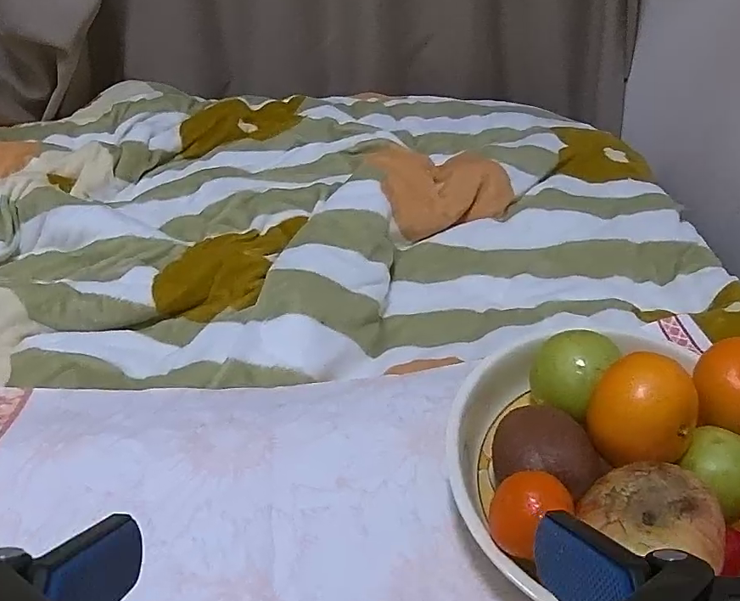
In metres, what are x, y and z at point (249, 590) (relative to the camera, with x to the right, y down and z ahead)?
(-0.055, 0.132, 0.266)

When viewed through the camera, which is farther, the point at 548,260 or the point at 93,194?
the point at 93,194

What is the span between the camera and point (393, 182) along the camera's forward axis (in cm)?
87.0

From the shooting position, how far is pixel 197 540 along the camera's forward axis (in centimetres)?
28.5

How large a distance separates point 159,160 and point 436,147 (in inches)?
18.64

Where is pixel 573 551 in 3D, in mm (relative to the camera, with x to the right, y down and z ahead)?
(43, 51, 120)

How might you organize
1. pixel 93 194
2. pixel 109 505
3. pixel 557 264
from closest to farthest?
1. pixel 109 505
2. pixel 557 264
3. pixel 93 194

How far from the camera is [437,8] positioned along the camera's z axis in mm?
1291

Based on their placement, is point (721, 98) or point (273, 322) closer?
point (273, 322)

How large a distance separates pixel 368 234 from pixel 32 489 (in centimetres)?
54.8

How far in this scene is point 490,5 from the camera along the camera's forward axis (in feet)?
4.292

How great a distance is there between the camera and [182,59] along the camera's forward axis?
1281 mm

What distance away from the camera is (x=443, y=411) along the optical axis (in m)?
0.362

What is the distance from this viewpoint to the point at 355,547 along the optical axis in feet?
0.943

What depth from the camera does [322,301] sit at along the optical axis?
663 mm

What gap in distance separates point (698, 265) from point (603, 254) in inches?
5.60

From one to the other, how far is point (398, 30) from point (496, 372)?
3.814 feet
